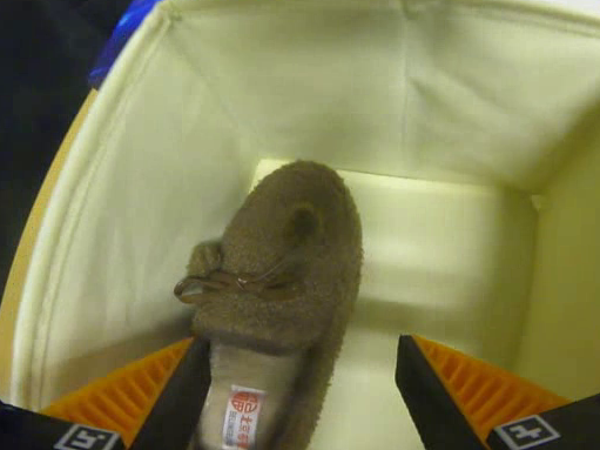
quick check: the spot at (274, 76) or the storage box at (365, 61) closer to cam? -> storage box at (365, 61)
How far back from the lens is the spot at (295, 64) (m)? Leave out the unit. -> 0.146
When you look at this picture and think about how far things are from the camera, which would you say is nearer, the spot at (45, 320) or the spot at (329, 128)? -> spot at (45, 320)
